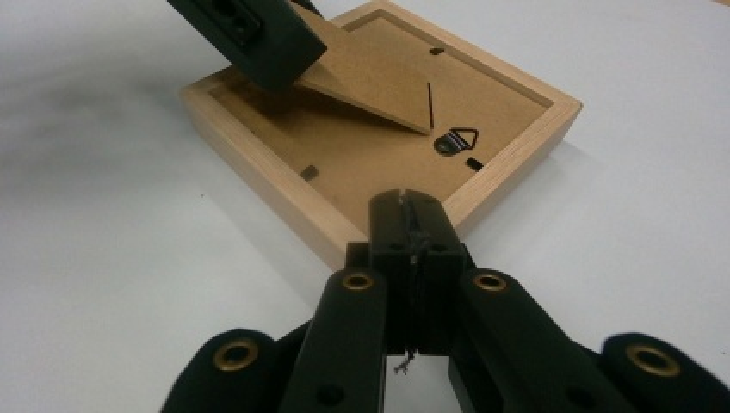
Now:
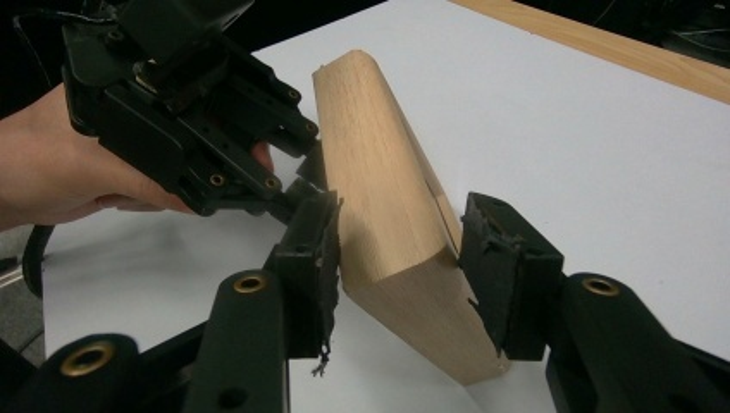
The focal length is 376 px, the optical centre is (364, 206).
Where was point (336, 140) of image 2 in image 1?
moved
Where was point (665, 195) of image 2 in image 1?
[565, 39]
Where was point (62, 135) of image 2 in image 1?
out of view
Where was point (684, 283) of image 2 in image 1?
[586, 109]
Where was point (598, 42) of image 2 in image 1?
out of view
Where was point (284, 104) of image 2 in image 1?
moved
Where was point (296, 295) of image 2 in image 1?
on the gripper
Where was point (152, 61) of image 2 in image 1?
moved
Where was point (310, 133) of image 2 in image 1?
moved
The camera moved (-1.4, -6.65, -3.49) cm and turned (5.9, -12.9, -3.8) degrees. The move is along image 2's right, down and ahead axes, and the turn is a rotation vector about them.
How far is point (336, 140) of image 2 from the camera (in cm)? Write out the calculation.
Same point in image 1: it moved, so can't triangulate
Estimated depth ~ 13.1 cm
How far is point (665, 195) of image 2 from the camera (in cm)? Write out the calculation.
Same point in image 1: (565, 39)
Lens distortion: small
Without the rotation = (565, 39) rotated by (-5.9, 12.9, 3.8) degrees = (691, 78)
Shift in y = 78 - 195 = -117 px
Pixels from centre = 78 - 206 = -128 px
Depth = (focal length * move down - pixels from centre * move ahead) / shift = (376 * (-6.65) - (-128) * (-3.49)) / (-117) = (-2500.4 - 446.72) / (-117) = -2947.12 / (-117) = 25.2 cm
